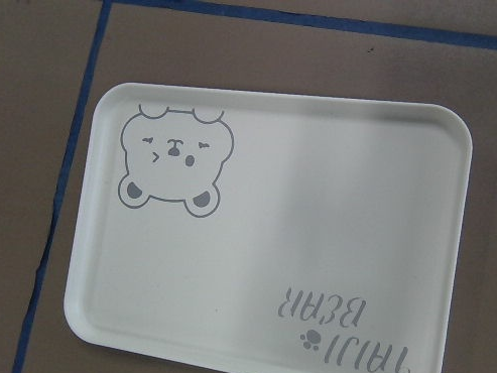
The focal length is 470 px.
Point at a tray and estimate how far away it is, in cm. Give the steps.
Position in the image: (266, 236)
Edges: (80, 203), (455, 262)
Size in pixels = √((455 − 80)² + (262 − 203)²) = 380 px
Physical size ≈ 30.8 cm
Depth = focal length × physical size ÷ size in pixels = 470 × 30.8 ÷ 380 = 38.1 cm
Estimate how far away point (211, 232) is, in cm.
38.3
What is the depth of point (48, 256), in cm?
41.6
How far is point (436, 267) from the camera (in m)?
0.34
